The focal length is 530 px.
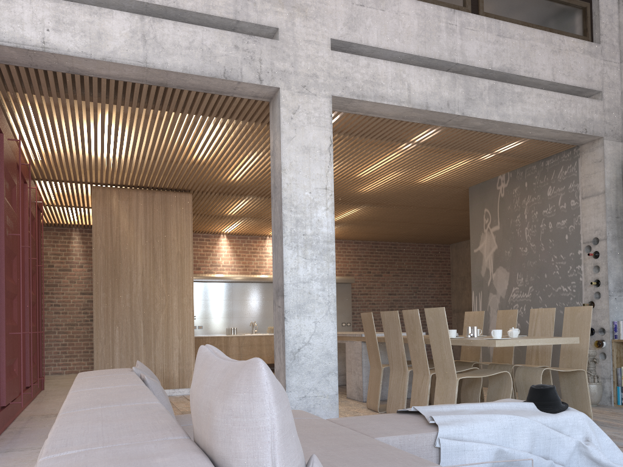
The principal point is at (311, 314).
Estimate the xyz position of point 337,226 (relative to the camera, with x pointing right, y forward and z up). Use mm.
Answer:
(580, 11975, 1961)

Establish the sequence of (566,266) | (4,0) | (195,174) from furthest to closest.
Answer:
(195,174) > (566,266) > (4,0)

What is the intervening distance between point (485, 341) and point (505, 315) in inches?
74.9

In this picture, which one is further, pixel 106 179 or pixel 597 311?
pixel 106 179

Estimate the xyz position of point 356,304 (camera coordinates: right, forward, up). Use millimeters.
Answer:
(1170, 13965, 249)

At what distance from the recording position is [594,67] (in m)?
6.43

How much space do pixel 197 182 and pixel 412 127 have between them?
353 cm

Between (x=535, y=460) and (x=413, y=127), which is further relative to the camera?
(x=413, y=127)

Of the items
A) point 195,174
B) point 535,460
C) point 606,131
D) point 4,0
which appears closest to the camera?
point 535,460

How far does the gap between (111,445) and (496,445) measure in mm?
2410

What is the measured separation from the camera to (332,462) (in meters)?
2.28

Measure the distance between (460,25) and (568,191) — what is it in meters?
2.62

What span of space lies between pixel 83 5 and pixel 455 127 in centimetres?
390

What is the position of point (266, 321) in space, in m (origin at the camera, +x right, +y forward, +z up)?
(-1.07, 12.60, -0.19)

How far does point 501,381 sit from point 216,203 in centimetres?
617

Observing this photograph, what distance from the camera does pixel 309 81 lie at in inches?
199

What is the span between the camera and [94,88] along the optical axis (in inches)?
192

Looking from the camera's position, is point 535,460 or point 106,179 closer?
point 535,460

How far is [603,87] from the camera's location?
6485 millimetres

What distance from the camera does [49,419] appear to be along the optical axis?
5641mm

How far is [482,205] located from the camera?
8495 mm

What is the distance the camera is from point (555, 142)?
21.8 ft

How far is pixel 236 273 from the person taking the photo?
42.0ft
